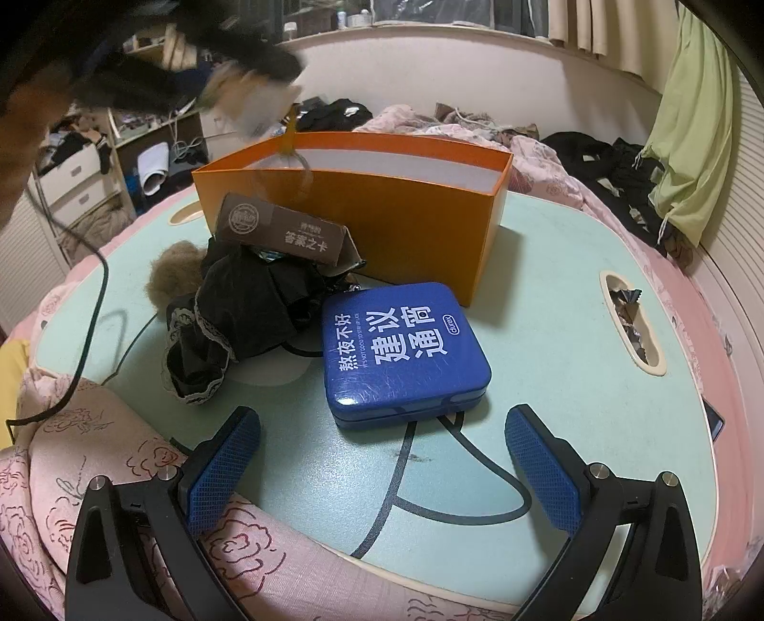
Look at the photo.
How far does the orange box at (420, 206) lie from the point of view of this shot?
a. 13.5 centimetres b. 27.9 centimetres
a
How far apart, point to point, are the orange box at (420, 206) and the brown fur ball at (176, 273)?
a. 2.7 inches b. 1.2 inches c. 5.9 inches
c
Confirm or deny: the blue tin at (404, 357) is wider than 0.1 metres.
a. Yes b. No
b
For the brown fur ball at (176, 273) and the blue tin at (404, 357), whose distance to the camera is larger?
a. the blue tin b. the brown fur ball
b
